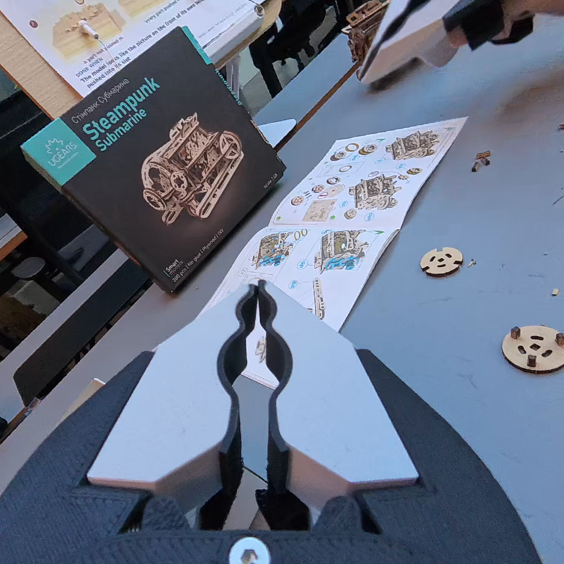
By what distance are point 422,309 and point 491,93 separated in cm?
26.1

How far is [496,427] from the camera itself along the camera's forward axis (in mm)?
157

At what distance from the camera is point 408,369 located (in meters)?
0.194

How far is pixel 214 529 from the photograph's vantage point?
16.9cm

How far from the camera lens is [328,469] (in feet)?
0.207

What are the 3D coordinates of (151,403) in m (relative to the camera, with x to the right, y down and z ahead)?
(-0.030, 0.028, 0.076)

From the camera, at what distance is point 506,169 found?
0.907ft

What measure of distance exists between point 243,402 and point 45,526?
0.179m

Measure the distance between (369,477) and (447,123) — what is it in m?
0.372

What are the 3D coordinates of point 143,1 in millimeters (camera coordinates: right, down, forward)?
(-151, -296, 398)

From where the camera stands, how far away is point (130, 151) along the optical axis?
32.7cm

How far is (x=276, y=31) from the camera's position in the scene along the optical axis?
107.30 inches

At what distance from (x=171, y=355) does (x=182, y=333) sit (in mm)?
10

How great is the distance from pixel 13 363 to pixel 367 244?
46.7cm

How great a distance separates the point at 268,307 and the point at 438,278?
152mm

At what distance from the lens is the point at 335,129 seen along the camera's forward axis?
46.7 cm

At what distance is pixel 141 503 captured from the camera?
5.6cm

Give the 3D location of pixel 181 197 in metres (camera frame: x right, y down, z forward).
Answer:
(-0.103, -0.082, 0.353)
